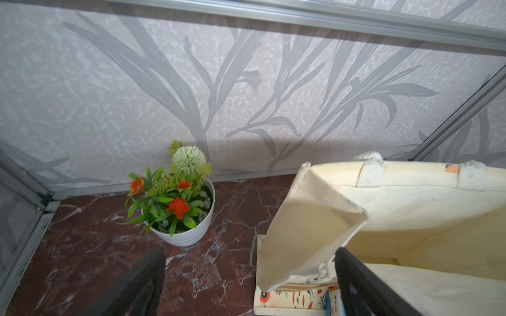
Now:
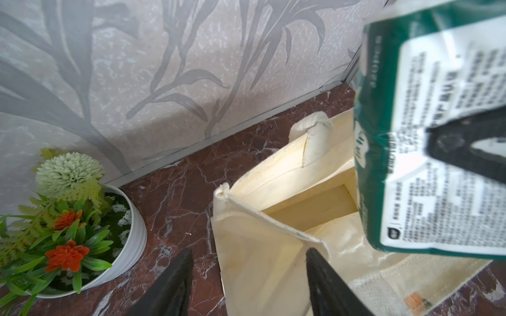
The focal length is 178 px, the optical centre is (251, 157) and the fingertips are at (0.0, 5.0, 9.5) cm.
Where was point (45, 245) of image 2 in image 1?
[172, 194]
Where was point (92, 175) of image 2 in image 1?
[202, 164]
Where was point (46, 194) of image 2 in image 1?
[177, 165]
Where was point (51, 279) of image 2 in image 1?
[167, 216]
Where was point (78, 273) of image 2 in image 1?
[175, 223]
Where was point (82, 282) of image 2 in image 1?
[175, 230]
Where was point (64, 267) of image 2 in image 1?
[175, 212]
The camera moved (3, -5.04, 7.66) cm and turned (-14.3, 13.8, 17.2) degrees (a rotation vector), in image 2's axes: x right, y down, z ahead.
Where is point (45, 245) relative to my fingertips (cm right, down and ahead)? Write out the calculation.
Match in image 1: (172, 194)
Lens distortion: small
With the camera's turn undone = (172, 194) rotated by (14.3, -13.8, -17.2) degrees = (129, 182)
Disparity in x = 129 - 45 = 84 px
Pixels from centre = 129 - 251 = -122 px
Depth = (focal length * move right - pixels from centre * move ahead) / disparity = (178 * 3 - (-122) * 7.66) / 84 = (534 - (-934.52)) / 84 = 1468.52 / 84 = 17.5 cm
Right of the camera ~ -20.4 cm
Down from the camera ~ 8.2 cm
Offset = (right, down, depth) - fingertips = (-20.4, 8.2, 17.5) - (0.0, 5.0, 9.5) = (-20.4, 3.2, 8.0) cm
Between the fingers? no
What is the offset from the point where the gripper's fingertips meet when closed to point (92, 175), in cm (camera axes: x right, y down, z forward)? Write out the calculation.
Match in image 1: (202, 164)
Lens distortion: small
With the camera's turn undone = (202, 164) rotated by (14.3, -13.8, -17.2) degrees = (149, 141)
Disparity in x = 149 - 92 = 57 px
Pixels from centre = 149 - 251 = -102 px
Depth = (focal length * move right - pixels from centre * move ahead) / disparity = (178 * 3 - (-102) * 7.66) / 57 = (534 - (-781.32)) / 57 = 1315.32 / 57 = 23.1 cm
Right of the camera ~ -20.8 cm
Down from the camera ~ 2.2 cm
Offset = (right, down, depth) - fingertips = (-20.8, 2.2, 23.1) - (0.0, 5.0, 9.5) = (-20.8, -2.8, 13.6) cm
Between the fingers? no
